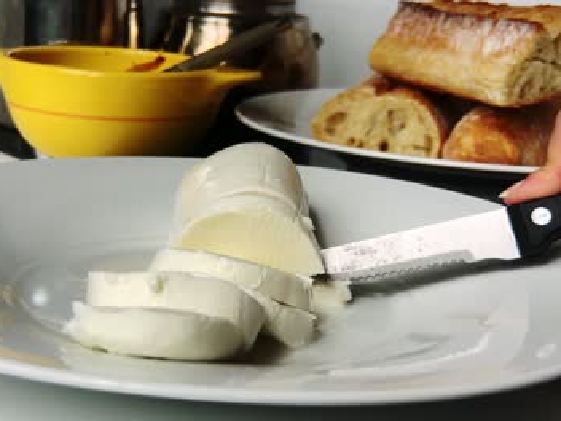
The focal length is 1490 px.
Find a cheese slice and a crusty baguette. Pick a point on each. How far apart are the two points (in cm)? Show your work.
Cheese slice: pixel (179, 297), depth ≈ 61.1 cm
Crusty baguette: pixel (384, 118), depth ≈ 99.1 cm
Gap in the image plane ≈ 15.5 cm
Depth gap = 99.1 − 61.1 = 38.0 cm
Total distance = √(gap in the image plane² + depth gap²) = √(15.5² + 38.0²) = 41.0 cm
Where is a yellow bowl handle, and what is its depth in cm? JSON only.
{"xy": [233, 75], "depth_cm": 92.7}
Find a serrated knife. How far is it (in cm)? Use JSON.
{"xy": [462, 241], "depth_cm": 69.8}
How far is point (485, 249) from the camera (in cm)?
69.8
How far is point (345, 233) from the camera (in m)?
0.784
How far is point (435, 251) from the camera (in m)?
0.699
